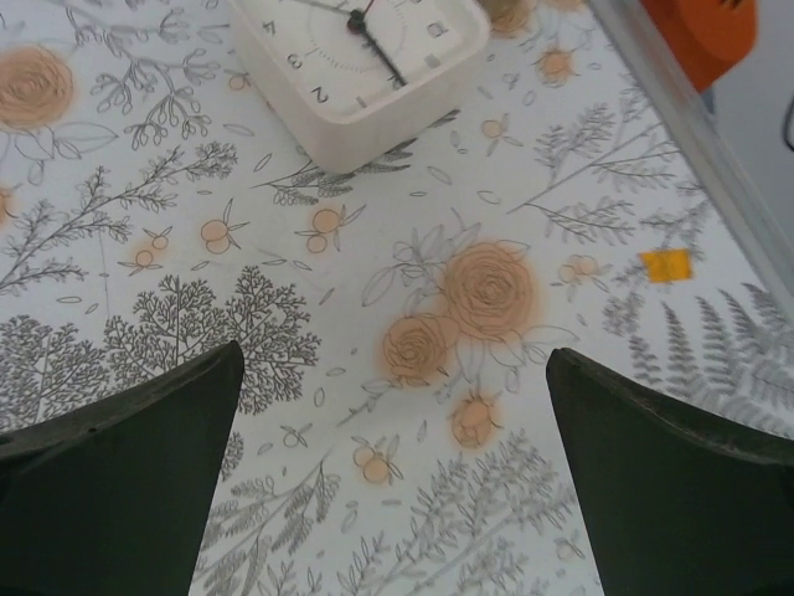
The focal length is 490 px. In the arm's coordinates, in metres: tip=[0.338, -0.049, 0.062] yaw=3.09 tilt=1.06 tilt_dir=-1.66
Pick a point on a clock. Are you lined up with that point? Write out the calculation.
Clock: at (360, 68)
Going straight down, the gripper lands at: (385, 367)
Error right in the image ≈ -0.013 m
Error up in the image ≈ 0.116 m
Image right, in the arm's axes = (cos(yaw), sin(yaw)) = (cos(3.09), sin(3.09)) = (-0.999, 0.052)
Image up, in the arm's axes = (-sin(yaw), cos(yaw)) = (-0.052, -0.999)
Move = error right × image right + error up × image up = -0.013 × (-0.999, 0.052) + 0.116 × (-0.052, -0.999) = (0.007, -0.117) m
Goal = tip + move = (0.338, -0.049) + (0.007, -0.117) = (0.345, -0.166) m
Distance to move = √(0.007² + (-0.117)²) = 0.117 m
Lined up (within 0.02 m)? 0.117 ≥ 0.02, so no
